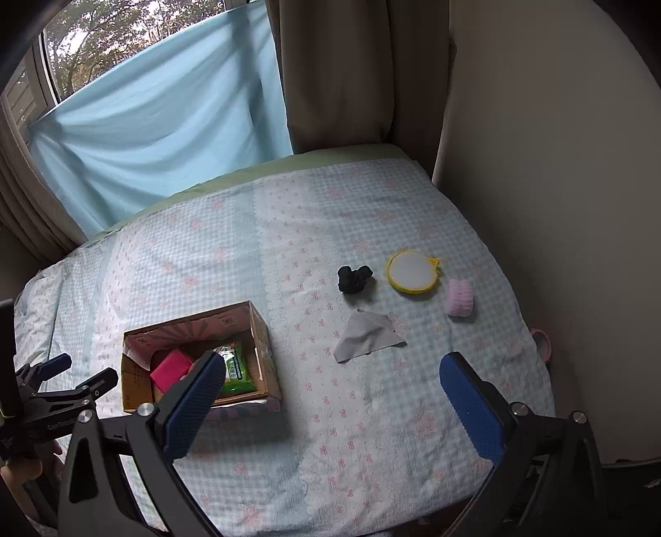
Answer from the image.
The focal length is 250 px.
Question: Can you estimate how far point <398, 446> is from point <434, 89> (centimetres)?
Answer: About 101.9 centimetres, straight-line.

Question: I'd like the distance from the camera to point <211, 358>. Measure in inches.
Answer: 3.9 inches from the camera.

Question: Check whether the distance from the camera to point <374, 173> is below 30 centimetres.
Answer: no

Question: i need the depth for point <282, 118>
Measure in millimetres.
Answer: Point <282, 118> sits about 874 millimetres away.

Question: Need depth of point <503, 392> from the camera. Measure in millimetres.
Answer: Approximately 377 millimetres.

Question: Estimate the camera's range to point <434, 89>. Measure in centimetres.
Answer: About 63.1 centimetres.

